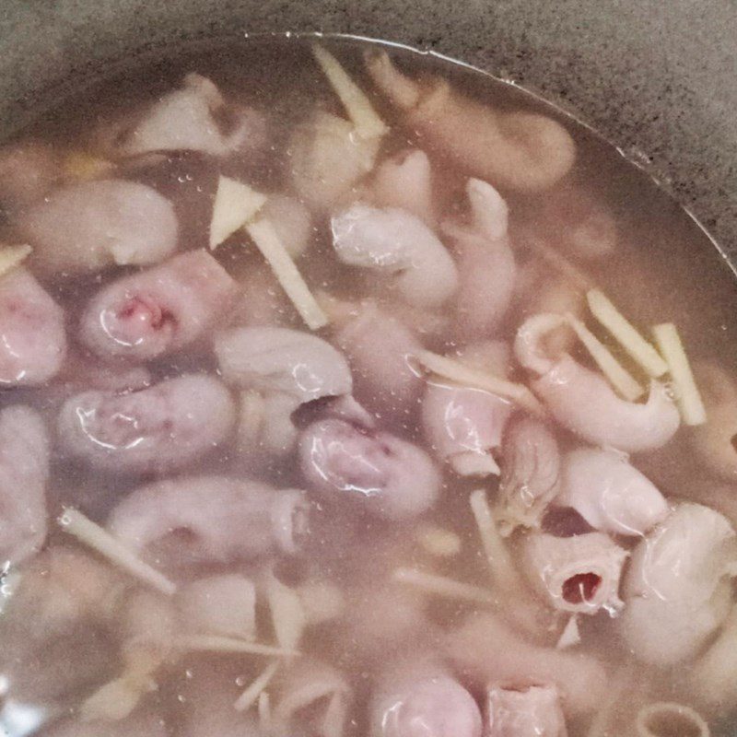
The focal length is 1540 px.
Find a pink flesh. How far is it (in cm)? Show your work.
Location: (157, 309)
Edges: (82, 340), (231, 279)
Span in pixels = sqrt((231 - 82)^2 + (340 - 279)^2) = 161 px
True span ≈ 3.9 cm
Depth = focal length * true span / span in pixels = 1540 * 3.9 / 161 = 37.3 cm
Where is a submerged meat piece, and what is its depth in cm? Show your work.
Location: (479, 131)
Edges: (368, 72), (566, 173)
Span in pixels = sqrt((566 - 368)^2 + (173 - 72)^2) = 222 px
True span ≈ 5.9 cm
Depth = focal length * true span / span in pixels = 1540 * 5.9 / 222 = 40.9 cm
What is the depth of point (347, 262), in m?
0.386
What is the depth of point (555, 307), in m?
0.389
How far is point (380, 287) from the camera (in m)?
0.385
